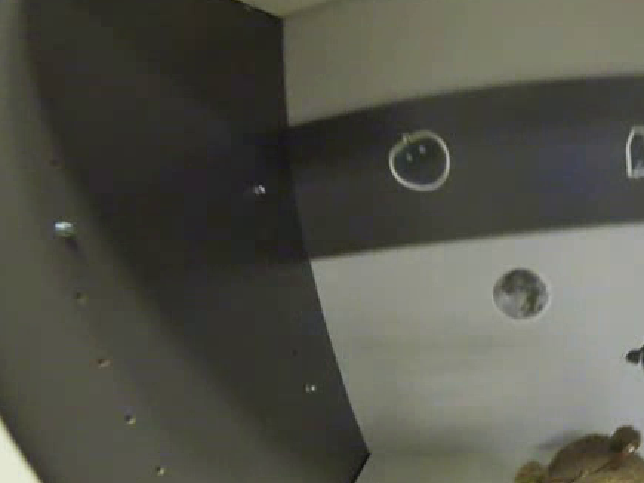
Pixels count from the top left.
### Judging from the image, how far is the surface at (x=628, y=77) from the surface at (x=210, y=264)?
The distance is about 31.0 centimetres.

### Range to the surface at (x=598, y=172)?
Roughly 28.6 centimetres.

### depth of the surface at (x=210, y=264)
Close to 29.2 centimetres.

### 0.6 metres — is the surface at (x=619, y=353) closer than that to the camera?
yes

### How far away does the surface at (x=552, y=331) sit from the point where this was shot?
The camera is 31.8 centimetres from the surface at (x=552, y=331).

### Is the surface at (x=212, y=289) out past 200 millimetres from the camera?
yes

